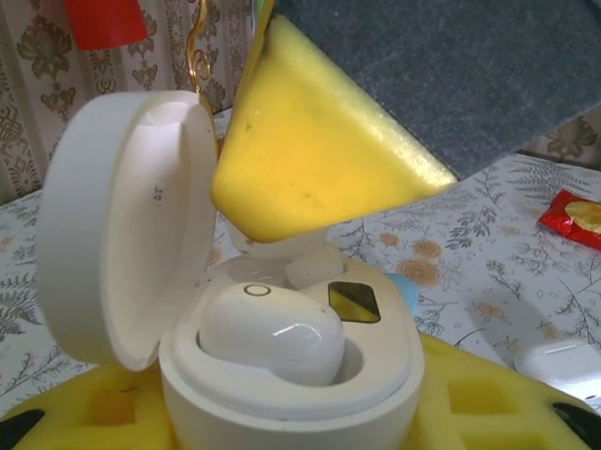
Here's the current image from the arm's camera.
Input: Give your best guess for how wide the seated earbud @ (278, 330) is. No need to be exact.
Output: 1 cm
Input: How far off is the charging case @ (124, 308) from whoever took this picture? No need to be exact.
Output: 6 cm
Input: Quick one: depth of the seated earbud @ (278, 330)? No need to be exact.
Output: 6 cm
